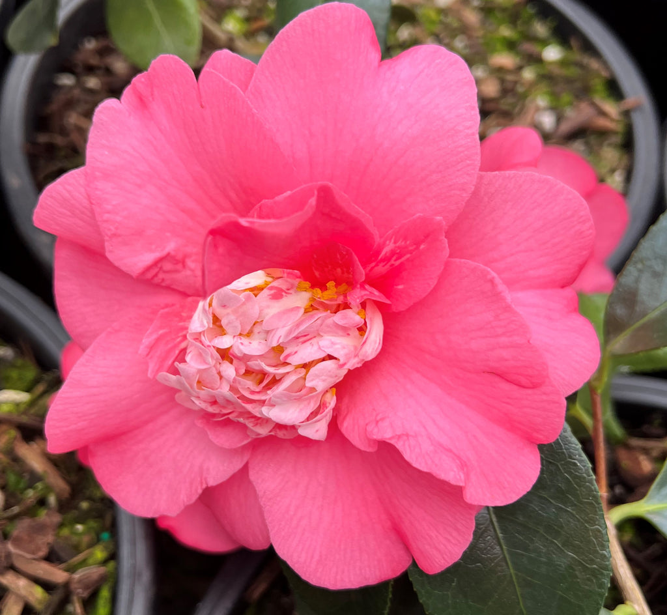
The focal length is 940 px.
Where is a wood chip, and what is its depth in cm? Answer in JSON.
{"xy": [42, 466], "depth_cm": 26.8}
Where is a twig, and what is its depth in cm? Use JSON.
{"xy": [614, 543], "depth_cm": 21.2}
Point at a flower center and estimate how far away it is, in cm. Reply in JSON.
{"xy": [275, 352], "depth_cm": 16.9}
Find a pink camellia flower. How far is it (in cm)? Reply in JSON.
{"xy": [574, 176], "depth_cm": 27.7}
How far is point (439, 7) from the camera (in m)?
0.365
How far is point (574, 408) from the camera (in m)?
0.241
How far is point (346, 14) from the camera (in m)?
0.170
